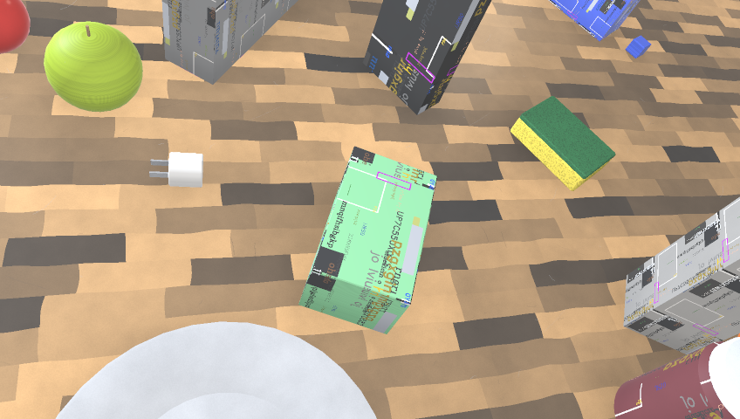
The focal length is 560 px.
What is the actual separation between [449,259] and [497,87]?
0.262 meters

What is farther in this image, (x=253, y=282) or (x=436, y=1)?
(x=436, y=1)

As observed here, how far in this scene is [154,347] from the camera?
0.402 m

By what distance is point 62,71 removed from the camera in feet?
1.506

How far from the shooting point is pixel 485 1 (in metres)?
0.516

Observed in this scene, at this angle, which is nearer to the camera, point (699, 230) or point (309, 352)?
point (309, 352)

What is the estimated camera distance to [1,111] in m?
0.488

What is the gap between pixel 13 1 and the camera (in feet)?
1.621

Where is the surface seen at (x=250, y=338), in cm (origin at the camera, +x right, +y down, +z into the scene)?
(-9.1, 9.8, 42.4)

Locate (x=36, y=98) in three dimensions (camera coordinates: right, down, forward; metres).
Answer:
(-0.302, -0.101, 0.504)

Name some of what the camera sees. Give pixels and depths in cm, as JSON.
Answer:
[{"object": "sponge", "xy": [562, 142], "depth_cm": 61.1}, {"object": "box", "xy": [372, 243], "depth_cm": 43.5}, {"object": "cube", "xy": [638, 46], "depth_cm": 78.3}, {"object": "plug", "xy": [181, 169], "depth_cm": 47.6}]

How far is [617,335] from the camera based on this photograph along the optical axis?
20.84 inches

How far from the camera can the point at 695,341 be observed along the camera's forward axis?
20.36 inches

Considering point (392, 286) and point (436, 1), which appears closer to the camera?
point (392, 286)

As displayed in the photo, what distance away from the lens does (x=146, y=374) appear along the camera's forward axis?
39.3 cm

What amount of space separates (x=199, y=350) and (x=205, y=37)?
28.8cm

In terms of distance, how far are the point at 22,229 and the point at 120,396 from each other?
0.162 metres

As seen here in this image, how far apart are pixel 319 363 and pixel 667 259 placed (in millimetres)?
332
